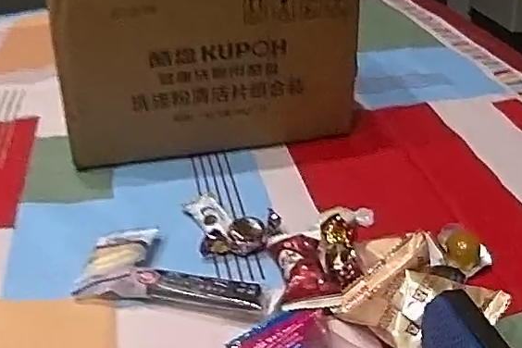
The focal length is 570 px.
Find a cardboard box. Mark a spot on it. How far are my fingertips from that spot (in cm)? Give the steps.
Where the fingertips would meet: pixel (189, 281), depth ≈ 13.1 cm
Cardboard box: pixel (216, 41), depth ≈ 40.4 cm
Ahead = object depth - fingertip depth = 40.4 - 13.1 = 27.3 cm
Right of the fingertips ≈ 1.8 cm
Down from the fingertips ≈ -10.1 cm
Straight-line distance = √(ahead² + right² + down²) = √(27.3² + 1.8² + (-10.1)²) = 29.2 cm
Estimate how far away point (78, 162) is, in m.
0.440
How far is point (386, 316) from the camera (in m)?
0.268
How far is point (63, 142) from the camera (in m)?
0.484
